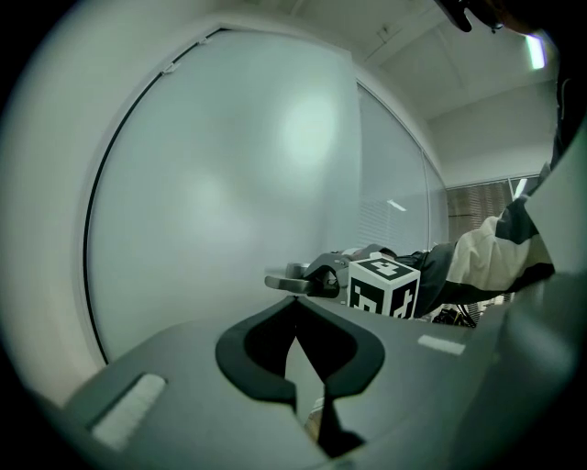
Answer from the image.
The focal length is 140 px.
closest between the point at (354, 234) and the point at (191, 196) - the point at (191, 196)
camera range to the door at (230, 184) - 39 cm
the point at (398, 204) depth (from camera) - 74 cm
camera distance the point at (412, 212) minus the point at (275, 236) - 39 cm
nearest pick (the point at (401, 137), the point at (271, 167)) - the point at (271, 167)
